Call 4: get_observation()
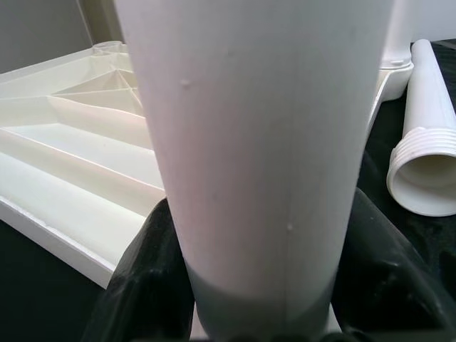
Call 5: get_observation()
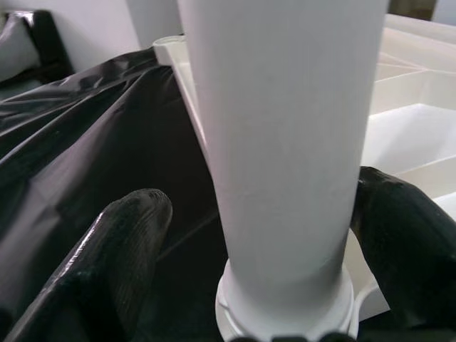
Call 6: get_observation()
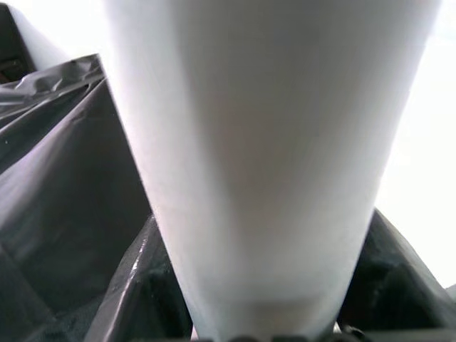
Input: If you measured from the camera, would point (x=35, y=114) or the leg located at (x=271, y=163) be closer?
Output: leg located at (x=271, y=163)
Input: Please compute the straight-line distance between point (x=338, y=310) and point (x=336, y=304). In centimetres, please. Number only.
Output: 0.4
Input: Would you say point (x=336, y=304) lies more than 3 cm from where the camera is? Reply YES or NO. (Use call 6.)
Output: YES
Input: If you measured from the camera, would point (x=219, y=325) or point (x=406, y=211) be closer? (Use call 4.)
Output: point (x=219, y=325)
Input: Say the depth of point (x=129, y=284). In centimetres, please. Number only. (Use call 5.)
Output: 6.5
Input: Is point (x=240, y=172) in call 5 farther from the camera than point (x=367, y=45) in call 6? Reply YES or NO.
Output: YES
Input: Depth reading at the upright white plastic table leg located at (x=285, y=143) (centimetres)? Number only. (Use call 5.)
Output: 5.6
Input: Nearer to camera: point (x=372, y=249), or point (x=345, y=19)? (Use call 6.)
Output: point (x=345, y=19)
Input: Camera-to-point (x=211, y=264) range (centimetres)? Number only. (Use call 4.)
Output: 5.5
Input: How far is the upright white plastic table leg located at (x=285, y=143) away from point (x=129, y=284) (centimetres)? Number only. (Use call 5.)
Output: 4.7
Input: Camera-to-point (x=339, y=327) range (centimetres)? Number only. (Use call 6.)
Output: 6.5
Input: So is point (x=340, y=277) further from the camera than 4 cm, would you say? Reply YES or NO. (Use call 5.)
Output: YES
